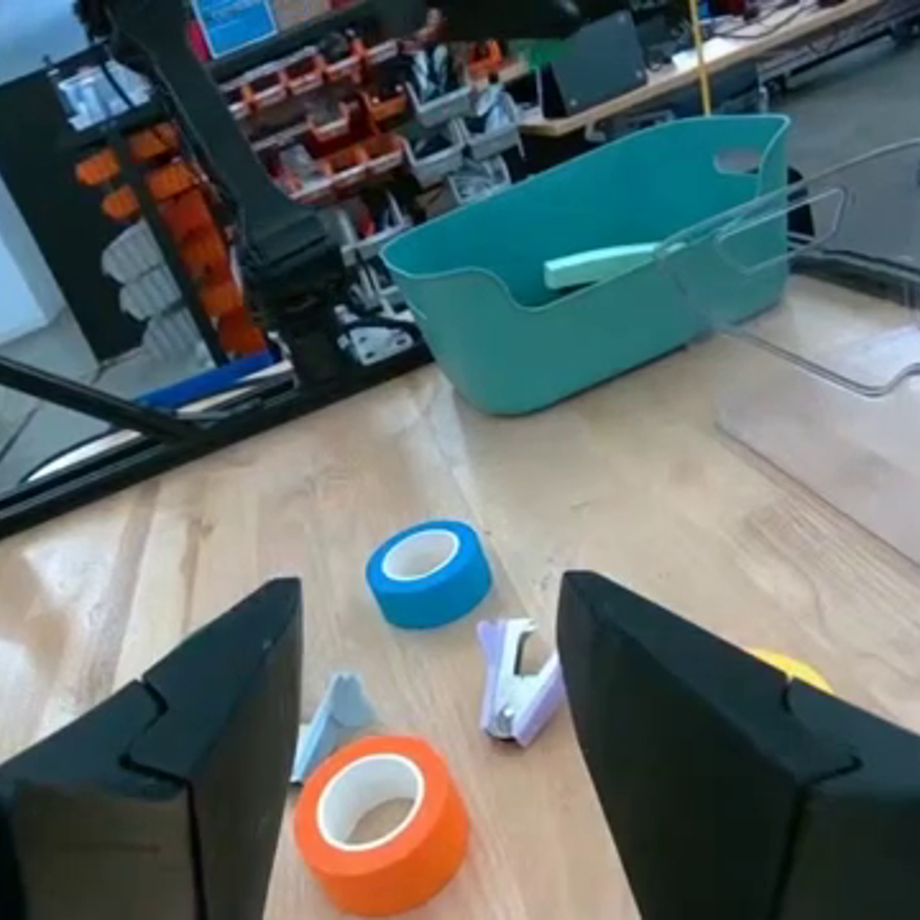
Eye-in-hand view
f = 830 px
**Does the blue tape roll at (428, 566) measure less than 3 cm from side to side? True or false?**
false

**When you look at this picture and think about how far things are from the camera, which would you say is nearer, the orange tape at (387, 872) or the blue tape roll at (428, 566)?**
the orange tape

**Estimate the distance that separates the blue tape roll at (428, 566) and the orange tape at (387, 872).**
approx. 193 mm

